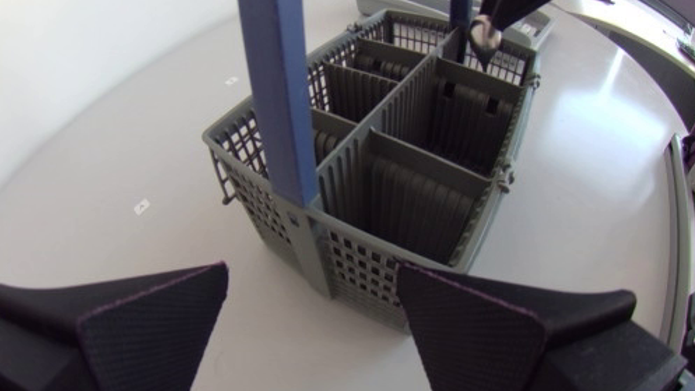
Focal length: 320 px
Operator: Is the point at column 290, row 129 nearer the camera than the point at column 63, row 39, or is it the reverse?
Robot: the point at column 290, row 129
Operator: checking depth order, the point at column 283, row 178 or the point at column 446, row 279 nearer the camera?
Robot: the point at column 446, row 279
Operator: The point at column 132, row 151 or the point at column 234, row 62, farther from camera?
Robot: the point at column 234, row 62
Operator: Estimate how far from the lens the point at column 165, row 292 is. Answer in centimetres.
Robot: 6.4 cm
